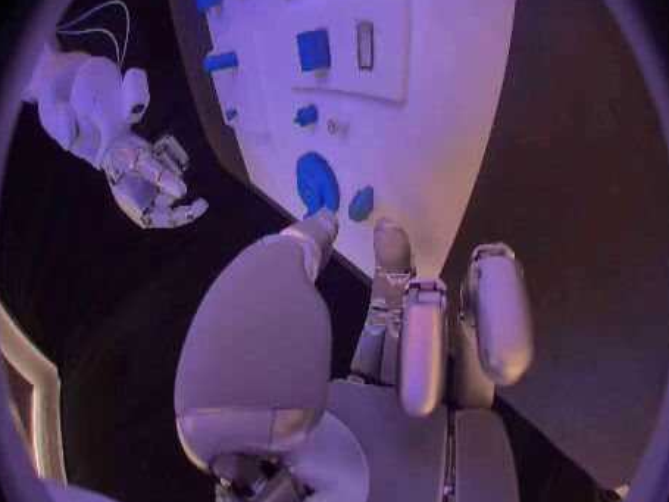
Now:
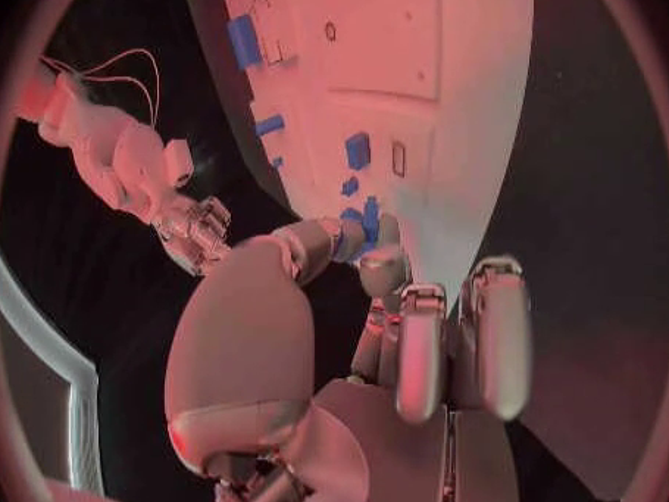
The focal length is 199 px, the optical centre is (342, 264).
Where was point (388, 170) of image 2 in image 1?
[353, 66]
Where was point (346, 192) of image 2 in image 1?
[300, 120]
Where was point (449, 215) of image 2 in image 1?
[435, 113]
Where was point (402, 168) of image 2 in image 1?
[370, 57]
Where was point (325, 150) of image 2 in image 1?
[280, 78]
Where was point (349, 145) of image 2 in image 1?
[301, 39]
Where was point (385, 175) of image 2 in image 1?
[349, 78]
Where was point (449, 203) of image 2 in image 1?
[434, 94]
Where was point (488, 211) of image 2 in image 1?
[491, 93]
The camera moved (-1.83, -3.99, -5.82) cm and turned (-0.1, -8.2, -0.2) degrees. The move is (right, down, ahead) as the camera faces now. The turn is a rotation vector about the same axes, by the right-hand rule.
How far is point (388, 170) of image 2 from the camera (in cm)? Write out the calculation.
Same point in image 1: (353, 66)
Lens distortion: too large to triangulate
Depth: about 16.6 cm
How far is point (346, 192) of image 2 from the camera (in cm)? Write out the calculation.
Same point in image 1: (300, 120)
Lens distortion: too large to triangulate
Depth: about 21.8 cm
